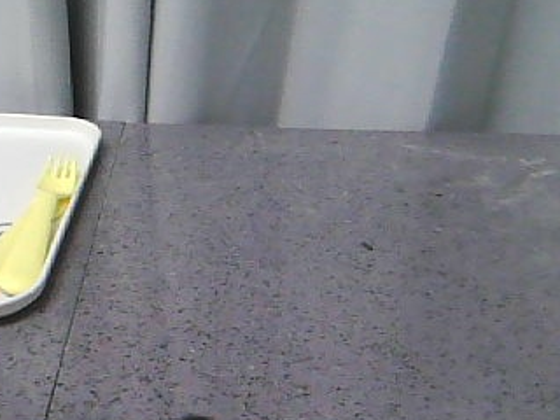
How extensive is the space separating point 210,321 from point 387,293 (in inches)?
4.15

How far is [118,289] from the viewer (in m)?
0.47

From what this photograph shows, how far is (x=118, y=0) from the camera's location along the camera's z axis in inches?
25.91

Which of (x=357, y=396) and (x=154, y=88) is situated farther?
(x=154, y=88)

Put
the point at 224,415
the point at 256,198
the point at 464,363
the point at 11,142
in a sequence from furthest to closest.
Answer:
the point at 11,142 > the point at 256,198 > the point at 464,363 > the point at 224,415

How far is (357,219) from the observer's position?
576mm

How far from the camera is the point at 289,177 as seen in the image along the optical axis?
626 millimetres

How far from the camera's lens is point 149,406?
0.39 meters

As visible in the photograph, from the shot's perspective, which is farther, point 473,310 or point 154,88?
point 154,88

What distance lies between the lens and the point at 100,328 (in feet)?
1.45

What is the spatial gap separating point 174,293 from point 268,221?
0.355 ft

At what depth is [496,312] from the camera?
489 millimetres

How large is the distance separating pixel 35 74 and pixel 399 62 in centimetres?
28.8

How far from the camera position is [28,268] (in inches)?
18.11

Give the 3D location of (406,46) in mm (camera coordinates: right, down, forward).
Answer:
(97, -127, 699)

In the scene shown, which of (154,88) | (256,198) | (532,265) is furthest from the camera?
(154,88)

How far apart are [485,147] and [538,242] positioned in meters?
0.15

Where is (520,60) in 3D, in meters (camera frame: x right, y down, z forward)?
(0.188, -0.118, 0.727)

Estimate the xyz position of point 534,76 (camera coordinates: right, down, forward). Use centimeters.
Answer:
(20.0, -10.6, 73.1)

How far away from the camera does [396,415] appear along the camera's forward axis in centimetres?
40.2

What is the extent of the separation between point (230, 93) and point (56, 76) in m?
0.14

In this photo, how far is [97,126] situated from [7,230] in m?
0.15
